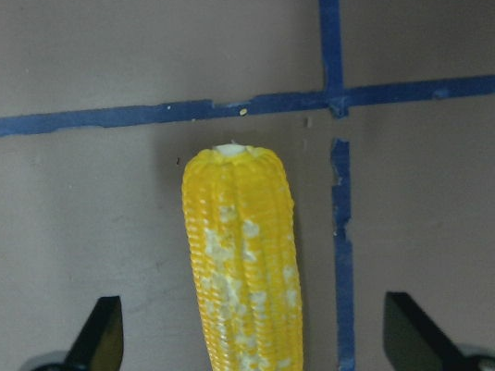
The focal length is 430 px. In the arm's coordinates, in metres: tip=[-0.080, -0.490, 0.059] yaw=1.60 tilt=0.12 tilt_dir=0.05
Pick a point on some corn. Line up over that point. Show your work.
Corn: at (237, 199)
Going straight down, the gripper lands at: (246, 281)
Offset right in the picture ~ -0.004 m
Offset up in the picture ~ 0.035 m
Picture right, in the arm's axes = (cos(yaw), sin(yaw)) = (cos(1.60), sin(1.60)) = (-0.029, 1.000)
Picture up, in the arm's axes = (-sin(yaw), cos(yaw)) = (-1.000, -0.029)
Move = offset right * picture right + offset up * picture up = -0.004 * (-0.029, 1.000) + 0.035 * (-1.000, -0.029) = (-0.035, -0.005) m
New position = tip + move = (-0.080, -0.490) + (-0.035, -0.005) = (-0.115, -0.495) m
Length of the move = sqrt((-0.035)**2 + (-0.005)**2) = 0.035 m
Lined up before moving (within 0.02 m)? 0.035 >= 0.02, so no
